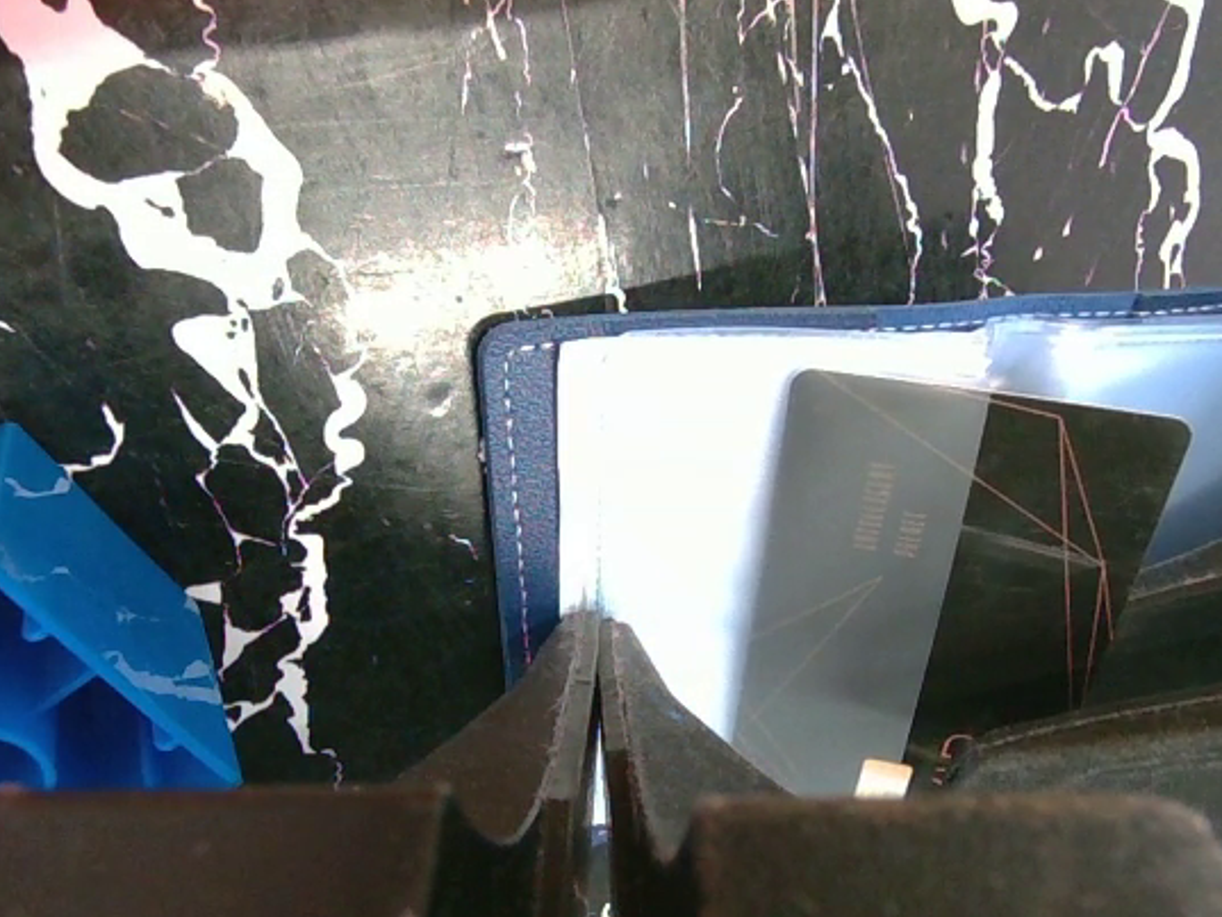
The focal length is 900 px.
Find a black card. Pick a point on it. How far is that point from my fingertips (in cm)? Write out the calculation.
Where the fingertips would meet: pixel (595, 639), depth ≈ 14.9 cm
Black card: pixel (959, 533), depth ≈ 13.2 cm
Ahead = object depth − fingertip depth = 13.2 − 14.9 = -1.7 cm
Right of the fingertips ≈ 5.4 cm
Down from the fingertips ≈ -1.8 cm
Straight-line distance = √(ahead² + right² + down²) = √((-1.7)² + 5.4² + (-1.8)²) = 5.9 cm
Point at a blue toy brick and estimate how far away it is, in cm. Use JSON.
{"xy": [55, 670], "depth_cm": 8.1}
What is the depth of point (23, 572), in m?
0.07
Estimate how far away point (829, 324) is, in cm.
13.1
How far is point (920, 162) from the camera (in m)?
0.15
